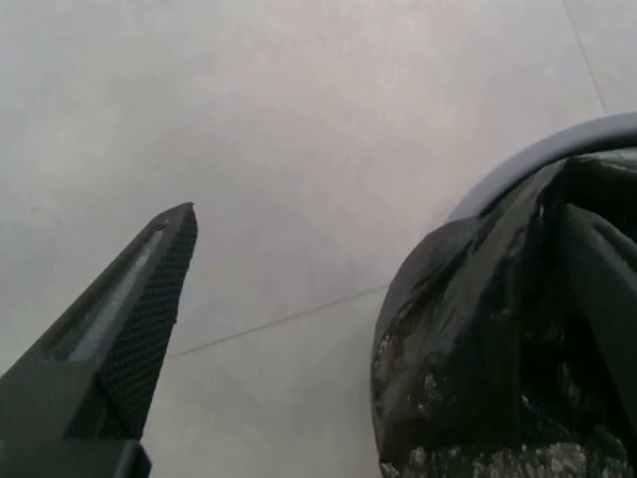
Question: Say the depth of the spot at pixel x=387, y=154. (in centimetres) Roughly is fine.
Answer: 48

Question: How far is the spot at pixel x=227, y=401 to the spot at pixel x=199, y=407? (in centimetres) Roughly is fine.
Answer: 3

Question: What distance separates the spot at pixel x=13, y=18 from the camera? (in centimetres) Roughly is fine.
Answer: 48

